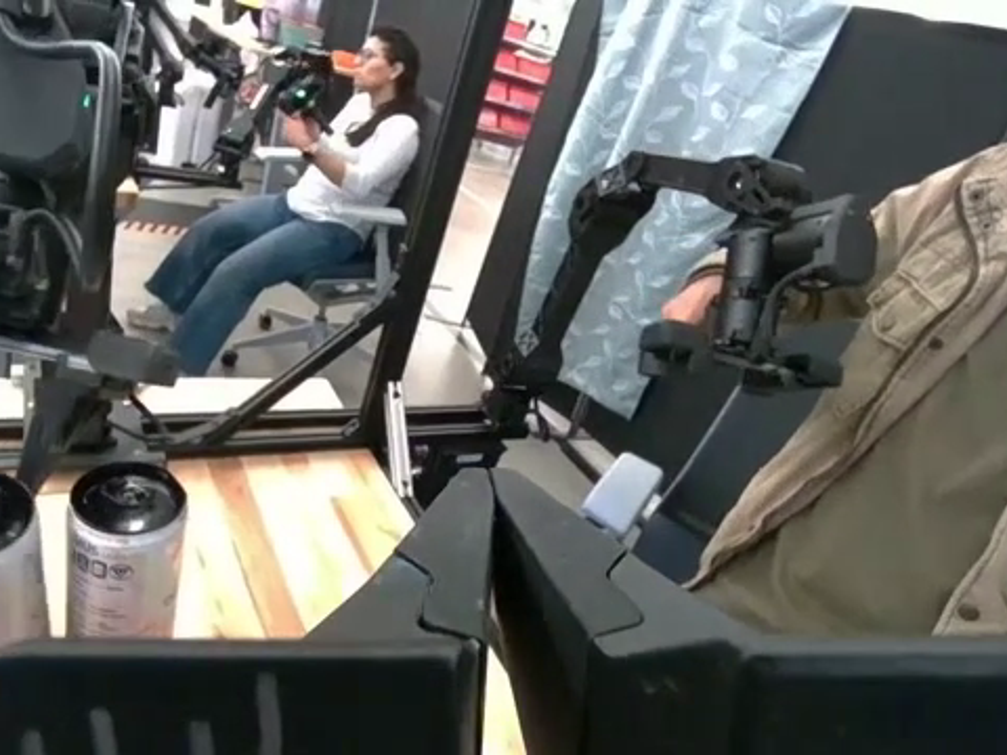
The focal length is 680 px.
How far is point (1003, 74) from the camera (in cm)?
159.7
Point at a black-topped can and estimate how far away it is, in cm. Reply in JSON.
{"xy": [129, 500], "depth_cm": 33.8}
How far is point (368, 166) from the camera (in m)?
2.18
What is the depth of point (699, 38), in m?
2.08
